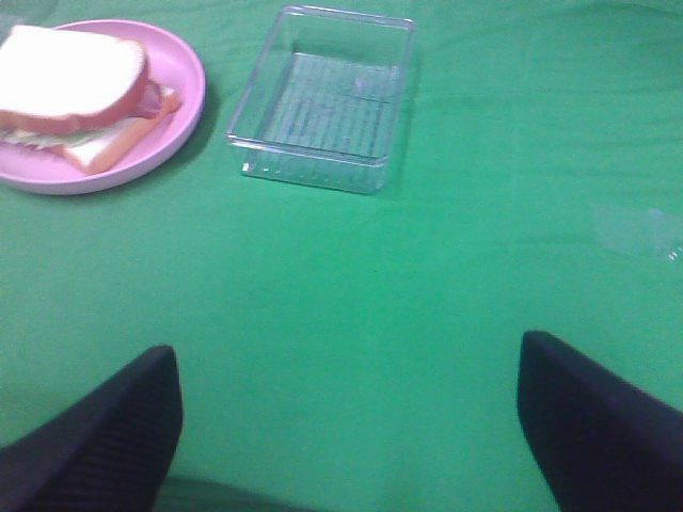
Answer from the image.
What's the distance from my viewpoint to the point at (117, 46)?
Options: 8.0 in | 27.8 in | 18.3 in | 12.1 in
18.3 in
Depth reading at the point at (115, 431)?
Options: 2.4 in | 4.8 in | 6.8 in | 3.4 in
3.4 in
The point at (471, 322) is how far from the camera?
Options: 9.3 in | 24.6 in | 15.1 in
15.1 in
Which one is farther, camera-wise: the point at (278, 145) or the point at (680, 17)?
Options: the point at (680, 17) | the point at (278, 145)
the point at (680, 17)
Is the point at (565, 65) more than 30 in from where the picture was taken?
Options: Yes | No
No
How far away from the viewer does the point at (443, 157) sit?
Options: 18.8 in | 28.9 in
18.8 in
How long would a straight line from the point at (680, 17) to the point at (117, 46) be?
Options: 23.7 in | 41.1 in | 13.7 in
23.7 in
